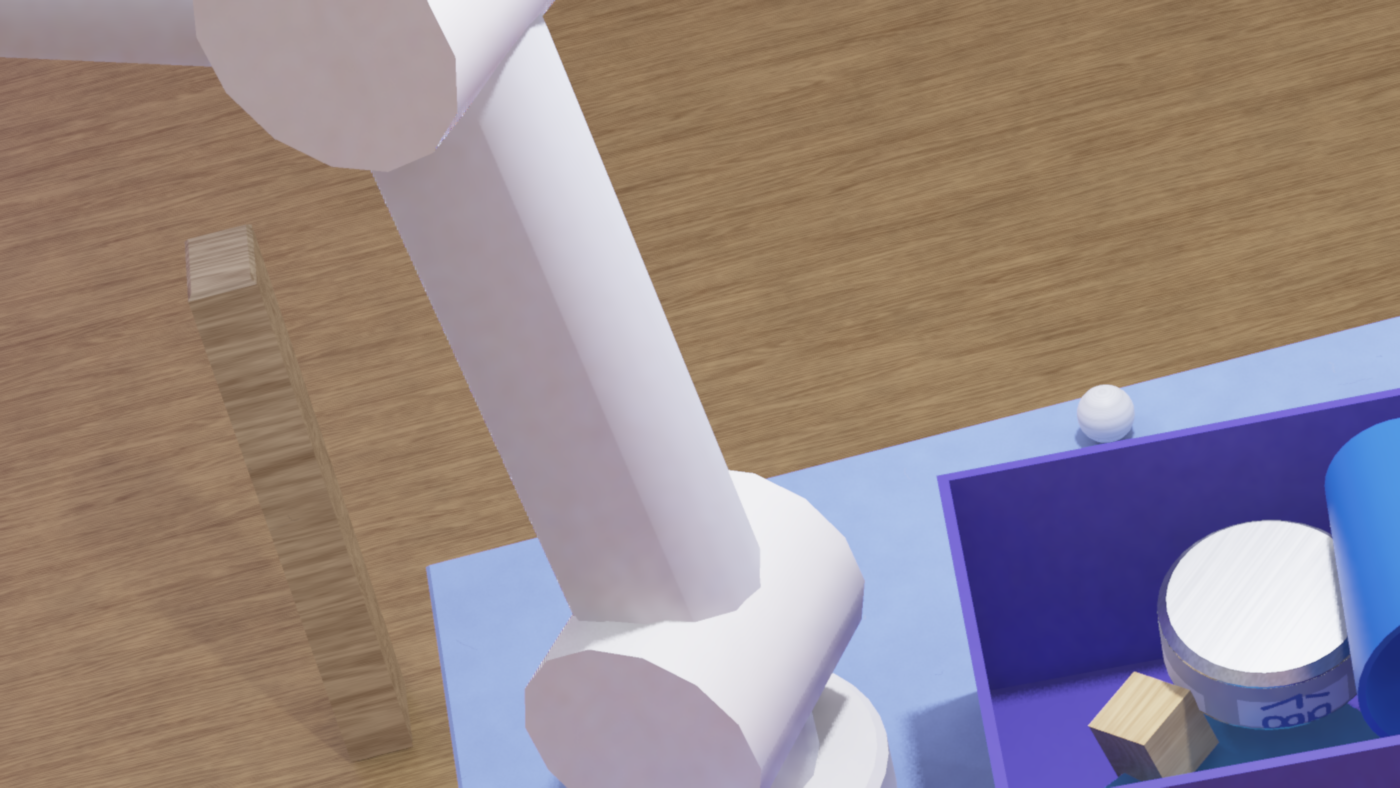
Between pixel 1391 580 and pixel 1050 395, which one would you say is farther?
pixel 1050 395

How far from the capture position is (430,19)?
108.1 centimetres

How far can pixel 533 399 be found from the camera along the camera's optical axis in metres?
1.202

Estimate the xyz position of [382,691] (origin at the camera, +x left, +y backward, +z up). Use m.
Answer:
(0.273, -2.820, -0.256)

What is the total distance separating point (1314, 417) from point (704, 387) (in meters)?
1.895

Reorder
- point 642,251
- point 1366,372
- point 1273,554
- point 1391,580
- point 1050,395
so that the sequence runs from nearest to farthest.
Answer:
point 1391,580
point 1273,554
point 1366,372
point 1050,395
point 642,251

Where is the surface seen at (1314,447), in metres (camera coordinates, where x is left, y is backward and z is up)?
(-0.250, -1.333, -0.022)

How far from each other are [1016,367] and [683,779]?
74.27 inches

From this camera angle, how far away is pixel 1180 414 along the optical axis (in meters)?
1.529

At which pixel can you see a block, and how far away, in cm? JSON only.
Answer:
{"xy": [1153, 730], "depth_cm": 127.8}

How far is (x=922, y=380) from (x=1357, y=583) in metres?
1.925

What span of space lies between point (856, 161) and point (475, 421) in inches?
20.85

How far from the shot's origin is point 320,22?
1102 mm

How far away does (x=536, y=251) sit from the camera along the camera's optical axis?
1.168 meters

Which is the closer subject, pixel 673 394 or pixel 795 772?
pixel 673 394

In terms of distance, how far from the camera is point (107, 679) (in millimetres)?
3023

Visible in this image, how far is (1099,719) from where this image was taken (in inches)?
51.10

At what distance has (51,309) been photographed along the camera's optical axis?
11.628 feet
